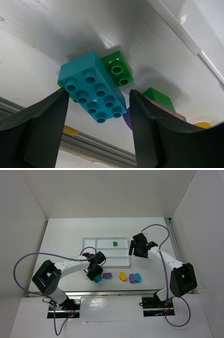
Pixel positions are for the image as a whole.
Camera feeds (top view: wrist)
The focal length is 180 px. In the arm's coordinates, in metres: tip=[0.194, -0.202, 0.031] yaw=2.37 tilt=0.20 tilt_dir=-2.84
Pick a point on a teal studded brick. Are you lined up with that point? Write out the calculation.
Teal studded brick: pixel (91, 87)
Spot straight below the gripper: (97, 92)
Gap right in the picture ≈ -0.005 m
Gap up in the picture ≈ 0.014 m
Picture right, in the arm's axes = (cos(yaw), sin(yaw)) = (cos(2.37), sin(2.37)) = (-0.717, 0.697)
Picture up, in the arm's axes = (-sin(yaw), cos(yaw)) = (-0.697, -0.717)
Move = gap right · picture right + gap up · picture up = -0.005 · (-0.717, 0.697) + 0.014 · (-0.697, -0.717) = (-0.006, -0.014) m
Target = tip + move = (0.194, -0.202) + (-0.006, -0.014) = (0.188, -0.216) m
Length of the move = √((-0.006)² + (-0.014)²) = 0.015 m
Lined up (within 0.02 m)? 0.015 < 0.02, so yes
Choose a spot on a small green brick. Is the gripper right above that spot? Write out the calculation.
Small green brick: pixel (116, 69)
Spot straight below the gripper: (97, 92)
Gap right in the picture ≈ 0.017 m
Gap up in the picture ≈ 0.014 m
Picture right, in the arm's axes = (cos(yaw), sin(yaw)) = (cos(2.37), sin(2.37)) = (-0.717, 0.697)
Picture up, in the arm's axes = (-sin(yaw), cos(yaw)) = (-0.697, -0.717)
Move = gap right · picture right + gap up · picture up = 0.017 · (-0.717, 0.697) + 0.014 · (-0.697, -0.717) = (-0.022, 0.002) m
Target = tip + move = (0.194, -0.202) + (-0.022, 0.002) = (0.172, -0.200) m
Length of the move = √((-0.022)² + 0.002²) = 0.022 m
Lined up (within 0.02 m)? 0.022 ≥ 0.02, so no
